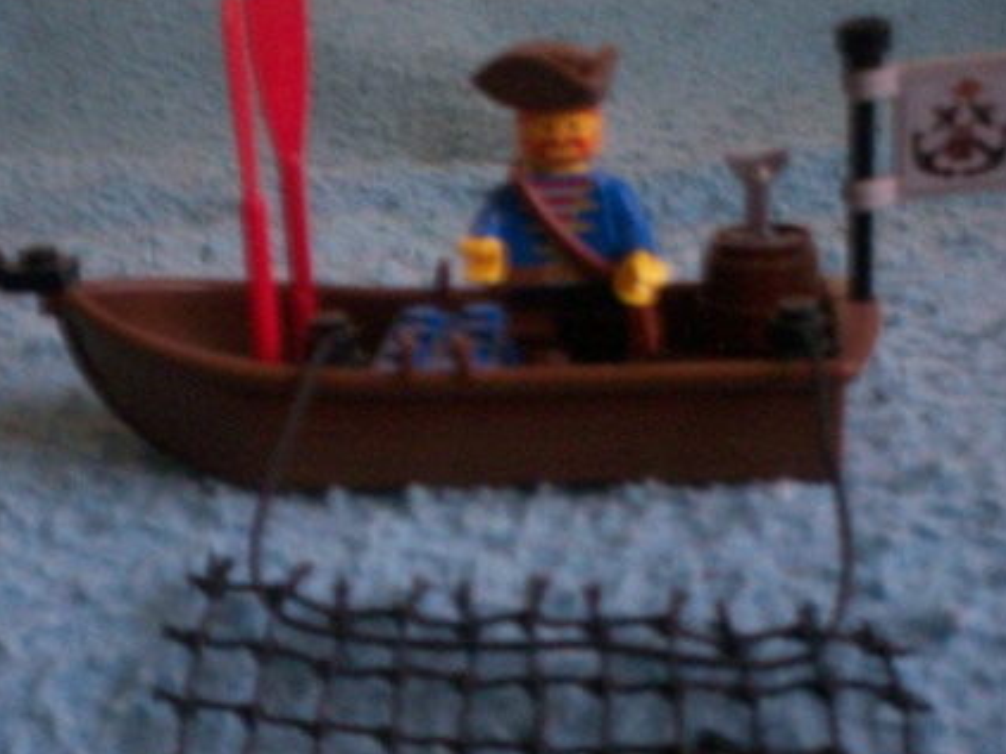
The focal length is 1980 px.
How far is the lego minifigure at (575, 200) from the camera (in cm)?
25.6
